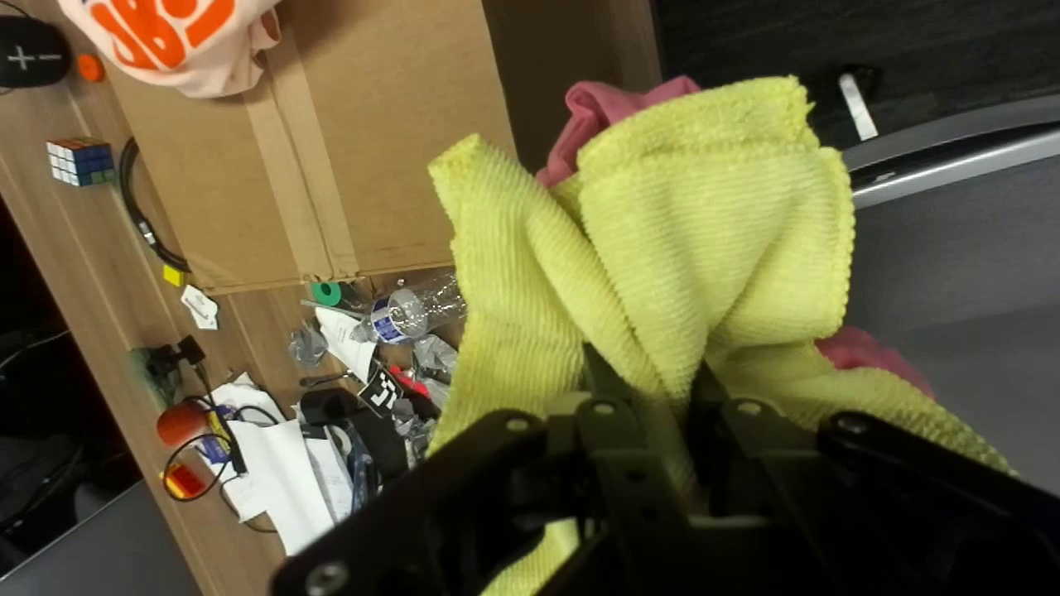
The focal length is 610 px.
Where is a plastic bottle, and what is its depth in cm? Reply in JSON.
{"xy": [425, 305], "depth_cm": 76.8}
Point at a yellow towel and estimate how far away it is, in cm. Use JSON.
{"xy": [672, 261], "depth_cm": 14.0}
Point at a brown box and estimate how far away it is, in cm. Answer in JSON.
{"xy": [288, 162], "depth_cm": 45.9}
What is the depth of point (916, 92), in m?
1.098
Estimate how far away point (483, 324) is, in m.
0.157
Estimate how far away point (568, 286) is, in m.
0.147
